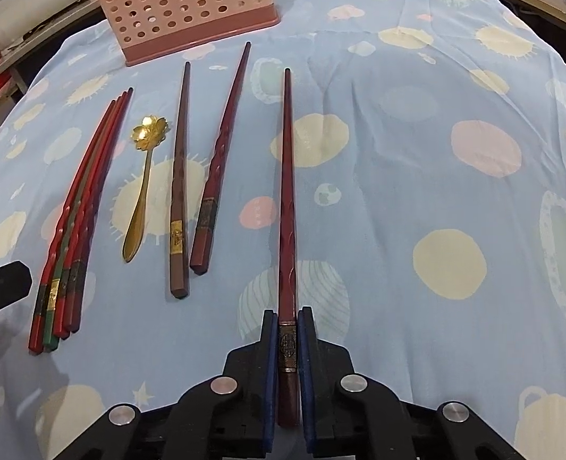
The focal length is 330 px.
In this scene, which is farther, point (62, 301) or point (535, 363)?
point (62, 301)

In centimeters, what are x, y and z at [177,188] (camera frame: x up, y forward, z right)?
(2.3, 17.7, -5.9)

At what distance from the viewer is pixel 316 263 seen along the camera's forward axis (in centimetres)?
14.0

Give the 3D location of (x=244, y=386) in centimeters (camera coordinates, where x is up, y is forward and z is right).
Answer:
(-3.9, 7.5, -1.0)

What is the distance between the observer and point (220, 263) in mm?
149

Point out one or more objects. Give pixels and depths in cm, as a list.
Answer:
- gold flower spoon [142,191]: 18.7 cm
- blue spotted cloth [445,69]: 21.0 cm
- dark red chopstick [287,180]: 17.0 cm

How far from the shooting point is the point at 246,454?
2.36 inches

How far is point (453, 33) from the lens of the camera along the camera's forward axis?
24.6 centimetres

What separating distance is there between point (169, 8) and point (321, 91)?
207 millimetres

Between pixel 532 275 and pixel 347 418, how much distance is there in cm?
11.2

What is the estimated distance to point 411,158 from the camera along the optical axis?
0.545 feet

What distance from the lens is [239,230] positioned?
6.25 inches

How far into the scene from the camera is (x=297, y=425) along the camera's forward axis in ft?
0.33

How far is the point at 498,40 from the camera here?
23.2cm

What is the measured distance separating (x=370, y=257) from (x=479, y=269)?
5.0 centimetres

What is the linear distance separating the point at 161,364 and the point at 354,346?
0.08 metres

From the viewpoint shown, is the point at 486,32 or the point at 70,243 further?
the point at 486,32
